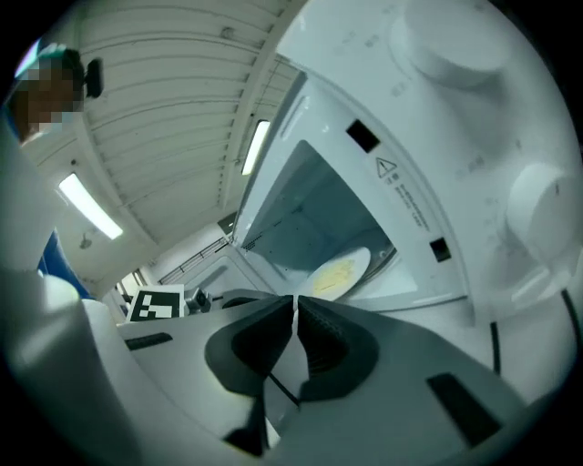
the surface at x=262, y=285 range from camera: 12.2 in
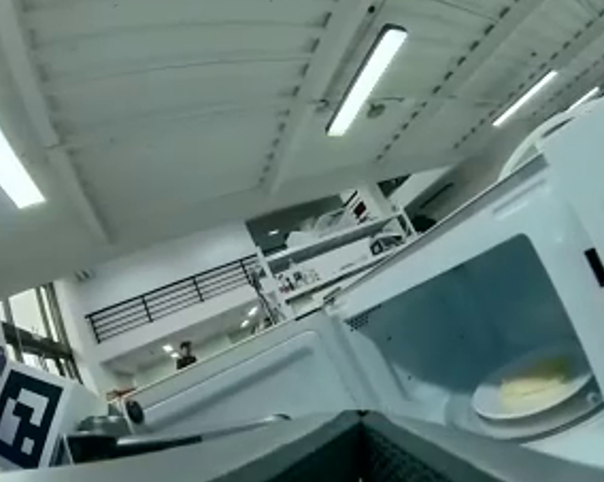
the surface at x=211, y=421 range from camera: 13.2 in
